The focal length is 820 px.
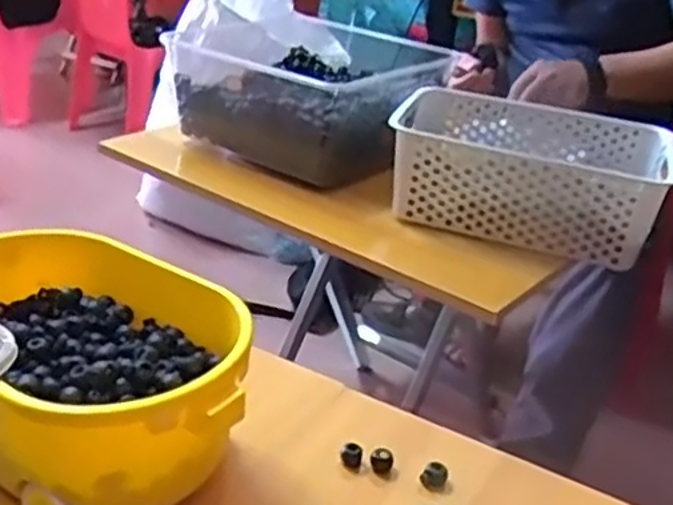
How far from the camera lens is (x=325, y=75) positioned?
122.8 cm

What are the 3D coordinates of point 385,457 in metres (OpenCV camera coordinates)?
(0.033, 0.139, 0.553)

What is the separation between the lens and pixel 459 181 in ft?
2.96

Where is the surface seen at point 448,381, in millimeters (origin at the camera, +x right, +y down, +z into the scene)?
(202, 234, 1485)

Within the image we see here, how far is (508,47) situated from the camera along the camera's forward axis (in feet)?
5.23

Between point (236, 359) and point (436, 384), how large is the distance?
1.07 meters

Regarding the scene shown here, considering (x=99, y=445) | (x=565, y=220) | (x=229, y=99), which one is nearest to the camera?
(x=99, y=445)

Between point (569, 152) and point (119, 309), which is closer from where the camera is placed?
point (119, 309)

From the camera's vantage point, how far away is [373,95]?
3.291ft

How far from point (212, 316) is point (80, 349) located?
8.9cm

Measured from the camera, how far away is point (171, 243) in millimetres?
2049

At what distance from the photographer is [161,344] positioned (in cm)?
53.0

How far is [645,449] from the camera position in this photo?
57.55 inches

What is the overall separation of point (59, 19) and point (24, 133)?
0.45m

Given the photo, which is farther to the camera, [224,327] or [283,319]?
[283,319]

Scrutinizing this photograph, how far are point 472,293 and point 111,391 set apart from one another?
425 mm

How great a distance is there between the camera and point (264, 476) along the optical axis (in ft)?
1.80

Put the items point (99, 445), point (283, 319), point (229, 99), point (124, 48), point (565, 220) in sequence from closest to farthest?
1. point (99, 445)
2. point (565, 220)
3. point (229, 99)
4. point (283, 319)
5. point (124, 48)

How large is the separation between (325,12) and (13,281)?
142.7cm

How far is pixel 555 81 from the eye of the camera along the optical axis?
1.15m

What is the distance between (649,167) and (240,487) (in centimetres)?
70.4

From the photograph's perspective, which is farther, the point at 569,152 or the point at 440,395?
the point at 440,395

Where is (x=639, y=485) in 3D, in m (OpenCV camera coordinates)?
(0.525, 0.405, 1.441)
